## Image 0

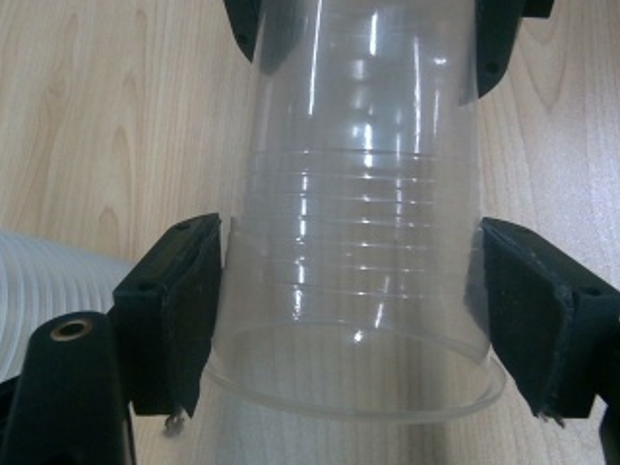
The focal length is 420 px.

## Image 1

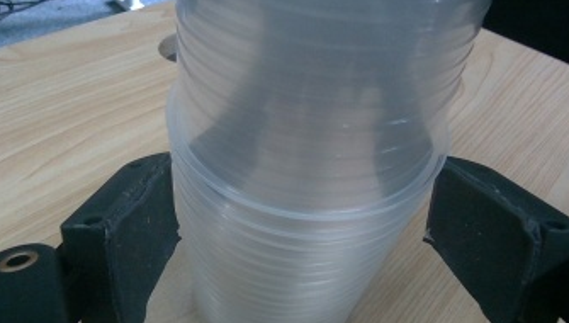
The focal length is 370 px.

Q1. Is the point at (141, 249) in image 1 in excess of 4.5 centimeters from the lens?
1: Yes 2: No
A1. 1

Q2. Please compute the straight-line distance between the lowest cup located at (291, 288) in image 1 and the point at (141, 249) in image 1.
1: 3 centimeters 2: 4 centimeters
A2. 2

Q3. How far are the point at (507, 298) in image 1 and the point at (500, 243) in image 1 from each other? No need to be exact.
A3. 1 centimeter.

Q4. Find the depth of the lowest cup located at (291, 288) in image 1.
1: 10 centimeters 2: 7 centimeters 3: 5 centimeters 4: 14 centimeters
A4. 1

